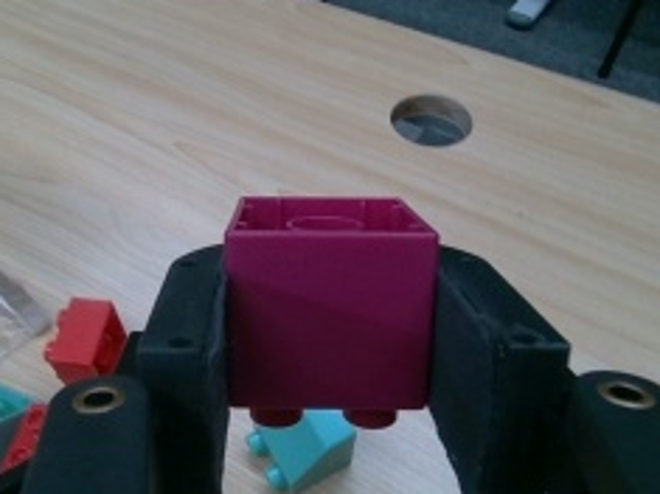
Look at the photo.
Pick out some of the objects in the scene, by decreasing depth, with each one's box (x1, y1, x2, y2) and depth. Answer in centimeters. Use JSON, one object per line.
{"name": "red toy block", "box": [45, 298, 126, 385], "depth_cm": 25.3}
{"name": "teal toy block", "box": [247, 410, 357, 494], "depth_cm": 22.3}

